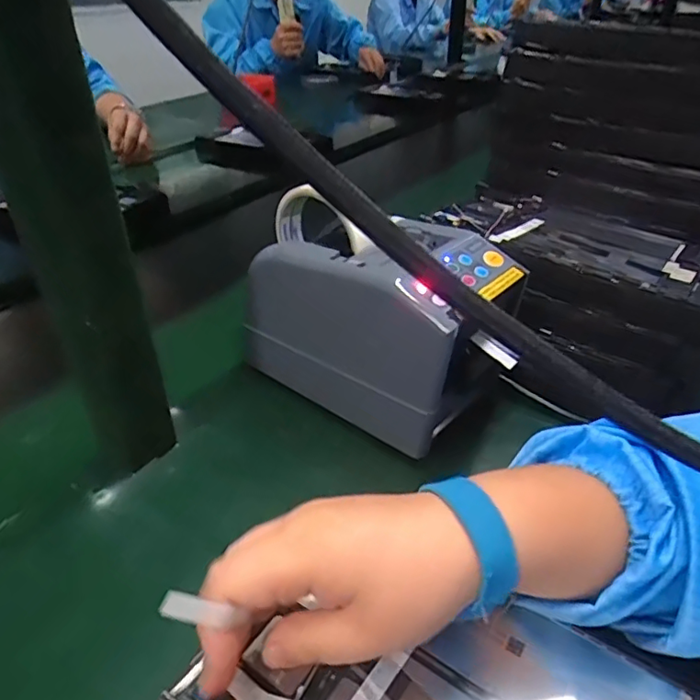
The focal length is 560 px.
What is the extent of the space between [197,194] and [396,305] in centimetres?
86.9

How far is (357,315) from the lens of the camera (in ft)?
1.227

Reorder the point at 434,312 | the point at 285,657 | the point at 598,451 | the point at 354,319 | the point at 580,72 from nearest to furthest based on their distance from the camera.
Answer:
the point at 285,657
the point at 598,451
the point at 434,312
the point at 354,319
the point at 580,72

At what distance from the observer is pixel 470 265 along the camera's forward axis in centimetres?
37.6

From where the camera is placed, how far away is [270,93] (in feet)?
5.146

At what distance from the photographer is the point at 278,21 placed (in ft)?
5.708

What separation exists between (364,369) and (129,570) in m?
0.191

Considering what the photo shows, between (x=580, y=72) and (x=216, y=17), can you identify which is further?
(x=216, y=17)

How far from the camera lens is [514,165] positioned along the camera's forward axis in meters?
0.641

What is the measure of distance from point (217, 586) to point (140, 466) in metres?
0.200

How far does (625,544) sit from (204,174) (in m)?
1.020

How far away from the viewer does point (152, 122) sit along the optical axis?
1.755 m

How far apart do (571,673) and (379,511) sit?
0.505 ft

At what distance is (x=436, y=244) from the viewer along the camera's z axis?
16.17 inches

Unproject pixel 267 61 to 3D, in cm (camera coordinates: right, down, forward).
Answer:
(-26.9, -94.5, 181.8)

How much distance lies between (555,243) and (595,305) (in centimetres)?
7.3

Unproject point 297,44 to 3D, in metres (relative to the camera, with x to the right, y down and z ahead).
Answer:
(-0.161, -0.932, 1.695)

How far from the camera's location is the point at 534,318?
44.9cm

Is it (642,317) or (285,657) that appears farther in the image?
(642,317)

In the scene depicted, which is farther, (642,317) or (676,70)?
(676,70)

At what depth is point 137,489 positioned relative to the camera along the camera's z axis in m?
0.380

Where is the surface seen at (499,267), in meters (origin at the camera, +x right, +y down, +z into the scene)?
(0.103, -0.056, 0.382)

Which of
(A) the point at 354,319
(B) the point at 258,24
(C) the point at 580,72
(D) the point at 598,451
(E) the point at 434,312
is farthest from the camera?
(B) the point at 258,24
